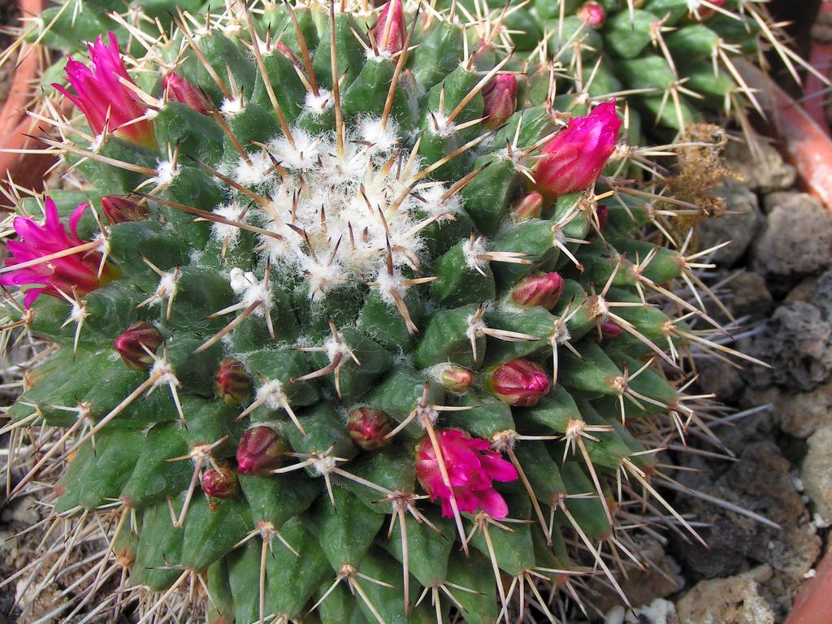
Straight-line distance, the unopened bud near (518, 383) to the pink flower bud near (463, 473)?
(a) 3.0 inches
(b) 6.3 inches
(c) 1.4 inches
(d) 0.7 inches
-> d
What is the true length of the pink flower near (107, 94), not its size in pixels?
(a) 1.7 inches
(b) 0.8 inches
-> b
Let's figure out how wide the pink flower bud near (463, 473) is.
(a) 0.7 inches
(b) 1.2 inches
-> a
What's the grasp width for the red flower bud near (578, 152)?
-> 0.4 inches
